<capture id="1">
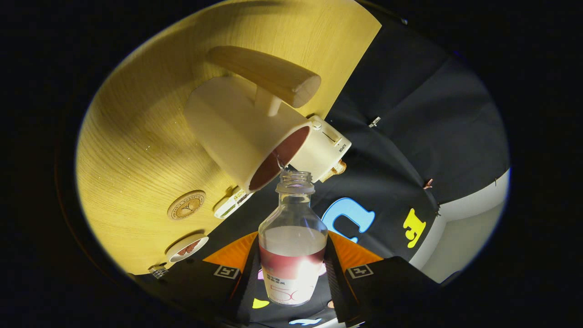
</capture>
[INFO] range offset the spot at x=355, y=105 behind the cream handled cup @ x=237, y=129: 85.7 centimetres
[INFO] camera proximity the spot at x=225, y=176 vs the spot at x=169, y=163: the spot at x=169, y=163
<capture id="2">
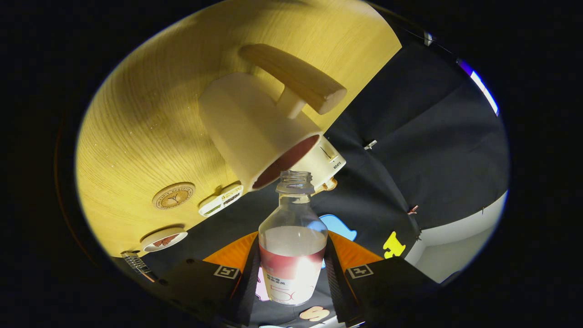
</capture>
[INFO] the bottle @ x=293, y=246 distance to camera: 9.6 centimetres
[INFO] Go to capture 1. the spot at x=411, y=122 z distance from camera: 75.2 centimetres
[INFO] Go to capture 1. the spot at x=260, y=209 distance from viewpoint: 66.6 centimetres
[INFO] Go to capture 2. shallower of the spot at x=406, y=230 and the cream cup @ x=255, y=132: the cream cup @ x=255, y=132
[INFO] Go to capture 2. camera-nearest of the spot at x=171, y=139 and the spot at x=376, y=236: the spot at x=171, y=139
